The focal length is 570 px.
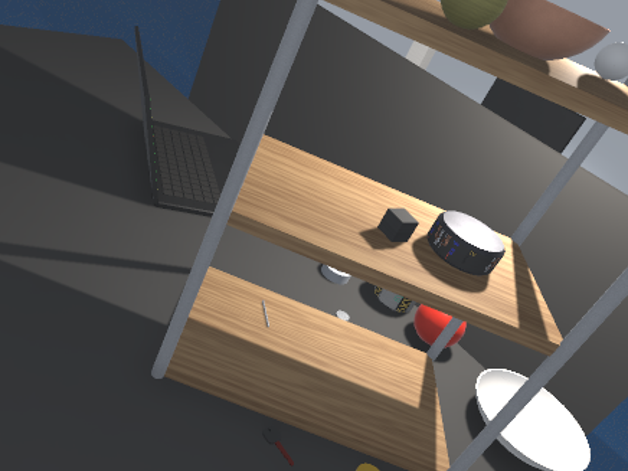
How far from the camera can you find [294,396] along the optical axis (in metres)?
0.73

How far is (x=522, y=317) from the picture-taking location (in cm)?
63.6

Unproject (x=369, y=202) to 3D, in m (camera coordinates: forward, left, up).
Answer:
(0.716, -0.067, 0.041)

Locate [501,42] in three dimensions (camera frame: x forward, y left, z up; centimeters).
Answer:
(55.5, -17.7, 18.3)

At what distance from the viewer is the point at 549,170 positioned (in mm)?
1175

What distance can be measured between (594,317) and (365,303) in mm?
446

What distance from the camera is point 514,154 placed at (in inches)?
47.80

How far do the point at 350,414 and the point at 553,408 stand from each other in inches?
14.65

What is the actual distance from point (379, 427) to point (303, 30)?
506 millimetres

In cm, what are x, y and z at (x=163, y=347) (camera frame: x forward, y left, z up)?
(65.4, 17.4, -12.9)

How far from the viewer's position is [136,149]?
3.591 feet

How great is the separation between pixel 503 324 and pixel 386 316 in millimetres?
388

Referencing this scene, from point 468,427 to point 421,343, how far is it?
15.9 cm

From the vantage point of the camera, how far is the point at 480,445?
69.4 centimetres

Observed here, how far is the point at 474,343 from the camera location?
1332 mm

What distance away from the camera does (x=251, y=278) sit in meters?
0.92

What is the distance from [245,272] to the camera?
921 millimetres
